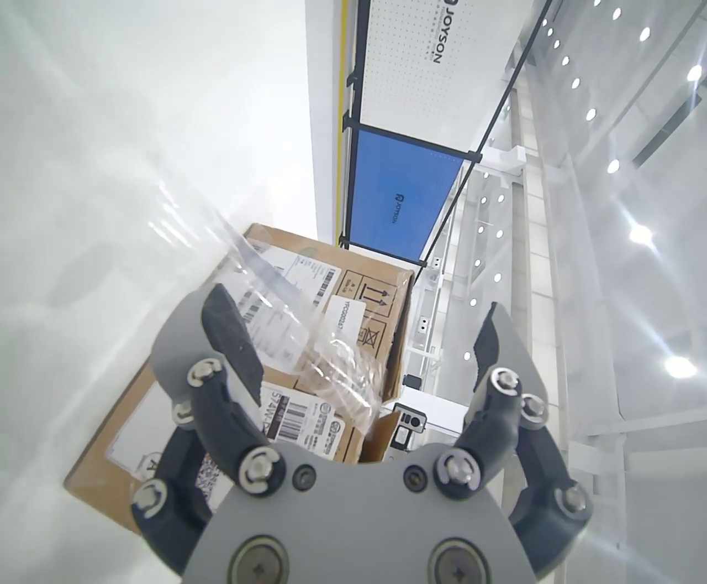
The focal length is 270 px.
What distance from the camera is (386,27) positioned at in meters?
1.606

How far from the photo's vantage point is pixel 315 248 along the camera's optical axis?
24.8 cm

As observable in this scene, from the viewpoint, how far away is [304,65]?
0.251 metres

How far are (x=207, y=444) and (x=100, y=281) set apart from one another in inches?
5.21

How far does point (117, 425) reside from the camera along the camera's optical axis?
6.33 inches

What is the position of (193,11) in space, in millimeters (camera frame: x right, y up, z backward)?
(-92, 153, -130)

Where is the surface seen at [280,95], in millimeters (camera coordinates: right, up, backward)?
(-74, 180, -235)

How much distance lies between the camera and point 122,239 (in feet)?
0.464

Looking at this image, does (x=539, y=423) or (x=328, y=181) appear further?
(x=328, y=181)

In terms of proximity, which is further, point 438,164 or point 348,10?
point 438,164

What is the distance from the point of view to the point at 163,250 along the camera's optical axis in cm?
17.1

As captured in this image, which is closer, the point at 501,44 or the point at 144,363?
the point at 144,363

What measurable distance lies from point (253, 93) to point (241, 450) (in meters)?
0.245

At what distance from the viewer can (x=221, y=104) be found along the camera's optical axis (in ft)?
0.575

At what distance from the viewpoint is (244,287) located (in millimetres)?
222

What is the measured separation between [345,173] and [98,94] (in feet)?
9.088

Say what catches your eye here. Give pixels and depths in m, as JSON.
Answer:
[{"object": "box", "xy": [122, 420], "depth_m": 0.162}]

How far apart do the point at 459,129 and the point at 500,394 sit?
241.4 centimetres
